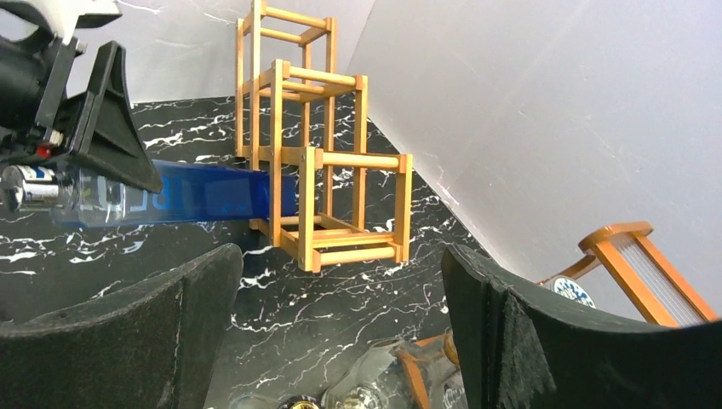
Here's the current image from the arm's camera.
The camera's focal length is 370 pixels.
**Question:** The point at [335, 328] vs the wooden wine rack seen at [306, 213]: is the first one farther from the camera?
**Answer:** Yes.

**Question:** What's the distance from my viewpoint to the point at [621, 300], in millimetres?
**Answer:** Close to 624 millimetres.

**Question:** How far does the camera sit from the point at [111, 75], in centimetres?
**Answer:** The point at [111, 75] sits about 28.5 centimetres away.

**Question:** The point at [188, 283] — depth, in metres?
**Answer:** I'd estimate 0.101 metres.

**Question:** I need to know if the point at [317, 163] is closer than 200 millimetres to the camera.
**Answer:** No.

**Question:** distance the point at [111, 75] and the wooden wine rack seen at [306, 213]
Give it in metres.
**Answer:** Just about 0.195 metres.

